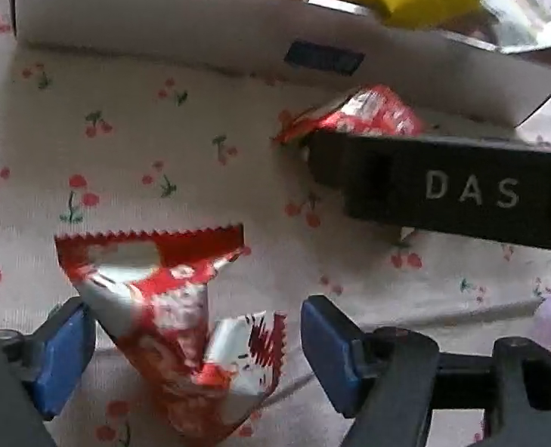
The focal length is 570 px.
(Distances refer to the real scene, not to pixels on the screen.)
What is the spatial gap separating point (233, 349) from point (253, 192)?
3.32 inches

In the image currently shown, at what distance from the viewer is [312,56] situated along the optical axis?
219mm

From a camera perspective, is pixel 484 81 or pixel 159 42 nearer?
pixel 159 42

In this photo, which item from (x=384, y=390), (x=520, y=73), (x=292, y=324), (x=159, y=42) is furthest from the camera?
(x=520, y=73)

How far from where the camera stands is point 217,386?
0.127m

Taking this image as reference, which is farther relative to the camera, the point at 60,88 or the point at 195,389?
the point at 60,88

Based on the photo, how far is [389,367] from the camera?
0.092 metres

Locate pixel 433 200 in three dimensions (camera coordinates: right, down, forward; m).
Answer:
(0.033, -0.004, 0.115)

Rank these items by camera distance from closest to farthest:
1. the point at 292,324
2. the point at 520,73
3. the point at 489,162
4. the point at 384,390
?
the point at 384,390 → the point at 489,162 → the point at 292,324 → the point at 520,73

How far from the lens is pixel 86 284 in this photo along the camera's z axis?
0.409 feet

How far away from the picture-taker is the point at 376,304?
0.197m

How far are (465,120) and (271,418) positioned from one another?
172mm

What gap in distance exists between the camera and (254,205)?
20.2cm

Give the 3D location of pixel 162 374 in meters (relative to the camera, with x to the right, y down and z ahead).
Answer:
(-0.025, 0.036, 0.126)

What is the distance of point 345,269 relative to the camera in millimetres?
200

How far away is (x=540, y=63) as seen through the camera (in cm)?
23.2

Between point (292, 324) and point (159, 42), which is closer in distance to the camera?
point (292, 324)

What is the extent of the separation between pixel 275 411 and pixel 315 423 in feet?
0.045

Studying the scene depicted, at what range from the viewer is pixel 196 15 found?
0.638 feet

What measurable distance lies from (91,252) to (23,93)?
9.8 centimetres

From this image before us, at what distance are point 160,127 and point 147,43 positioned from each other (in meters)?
0.035

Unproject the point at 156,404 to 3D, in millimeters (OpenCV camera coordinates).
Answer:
(-34, 55, 160)

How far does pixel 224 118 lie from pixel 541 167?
140mm
